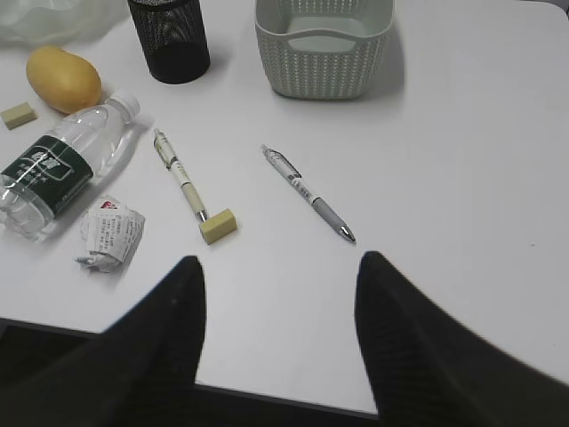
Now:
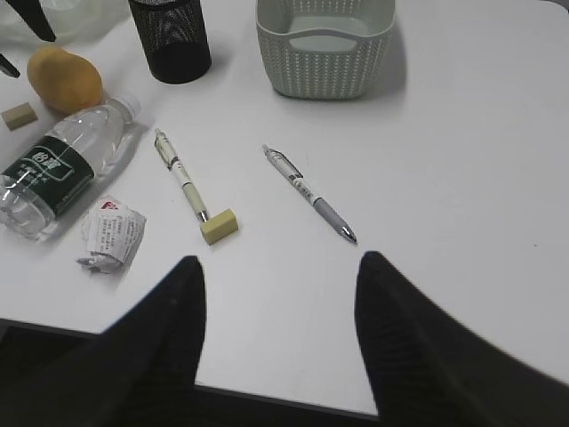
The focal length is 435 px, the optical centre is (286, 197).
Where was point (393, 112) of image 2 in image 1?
[391, 112]
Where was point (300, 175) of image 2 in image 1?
[299, 175]
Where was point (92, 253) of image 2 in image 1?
[90, 253]
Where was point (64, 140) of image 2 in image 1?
[63, 139]
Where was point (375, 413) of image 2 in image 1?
[375, 412]
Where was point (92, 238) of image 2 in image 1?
[91, 238]
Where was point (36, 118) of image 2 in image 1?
[35, 118]
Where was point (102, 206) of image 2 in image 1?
[101, 206]
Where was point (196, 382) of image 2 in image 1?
[197, 382]
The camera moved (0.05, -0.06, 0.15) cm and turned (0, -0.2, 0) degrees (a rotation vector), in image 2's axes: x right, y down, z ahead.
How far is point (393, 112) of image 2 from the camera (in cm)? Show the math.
Same point in image 1: (391, 112)
Lens distortion: small
Without the rotation = (391, 112) rotated by (0, 0.2, 0) degrees = (393, 112)
Parallax in x = 393 - 393 = 0 px, too small to triangulate
Depth by eye ≈ 49.0 cm
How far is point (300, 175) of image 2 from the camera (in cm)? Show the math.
Same point in image 1: (299, 175)
Lens distortion: small
Without the rotation = (299, 175) rotated by (0, 0.2, 0) degrees = (301, 175)
Parallax in x = 301 - 300 = 1 px, too small to triangulate
Depth by eye ≈ 43.0 cm
